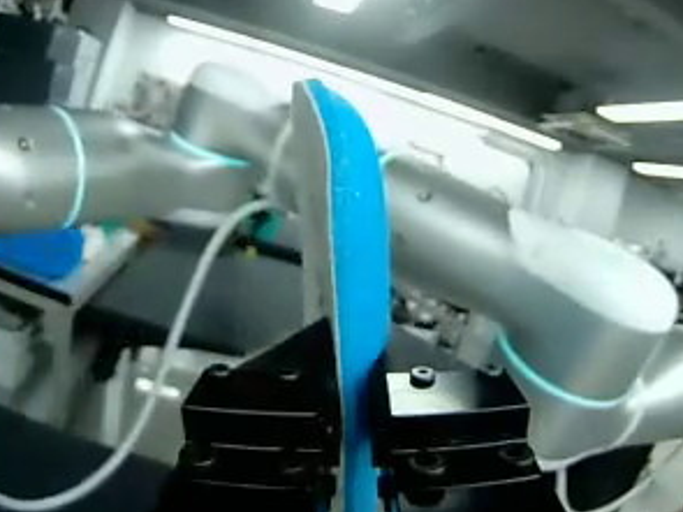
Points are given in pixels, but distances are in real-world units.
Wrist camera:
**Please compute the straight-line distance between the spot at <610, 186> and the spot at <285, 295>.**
4.89m

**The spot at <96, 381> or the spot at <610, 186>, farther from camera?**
The spot at <610, 186>

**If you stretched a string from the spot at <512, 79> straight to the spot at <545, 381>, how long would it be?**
5.39m

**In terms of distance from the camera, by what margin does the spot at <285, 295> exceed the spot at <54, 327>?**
0.75m

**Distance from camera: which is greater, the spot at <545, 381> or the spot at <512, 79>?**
The spot at <512, 79>

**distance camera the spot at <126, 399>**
1.34m

